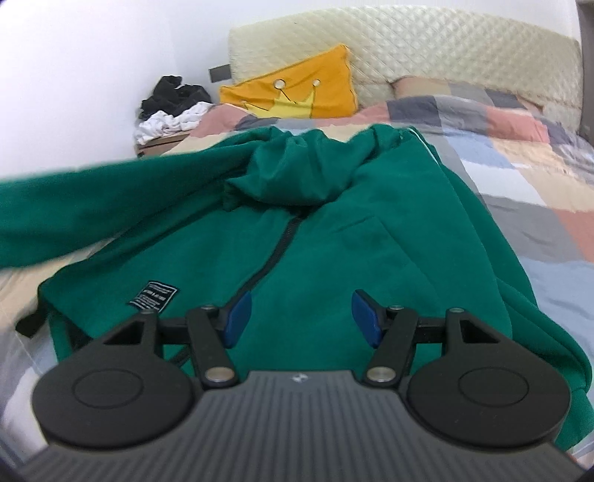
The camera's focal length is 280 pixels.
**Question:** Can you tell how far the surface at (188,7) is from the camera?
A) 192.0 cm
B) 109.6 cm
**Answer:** B)

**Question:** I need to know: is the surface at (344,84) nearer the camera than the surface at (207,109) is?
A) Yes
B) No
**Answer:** A)

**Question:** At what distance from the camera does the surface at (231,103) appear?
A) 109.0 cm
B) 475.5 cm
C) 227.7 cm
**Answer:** A)

